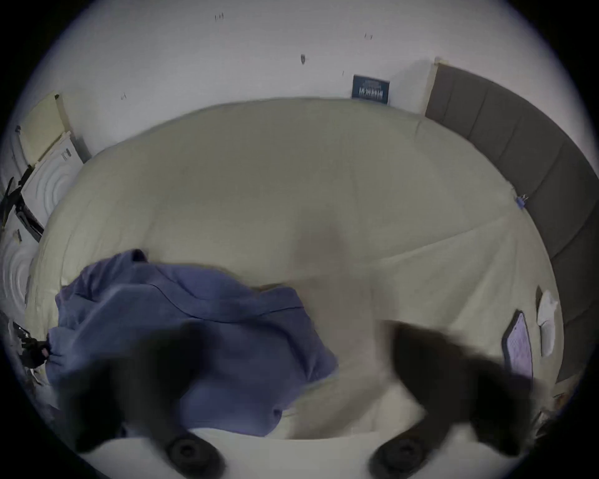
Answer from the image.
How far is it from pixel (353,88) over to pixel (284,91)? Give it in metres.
0.305
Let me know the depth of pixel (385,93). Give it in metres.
0.570
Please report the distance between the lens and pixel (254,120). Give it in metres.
0.352
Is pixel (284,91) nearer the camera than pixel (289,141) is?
no
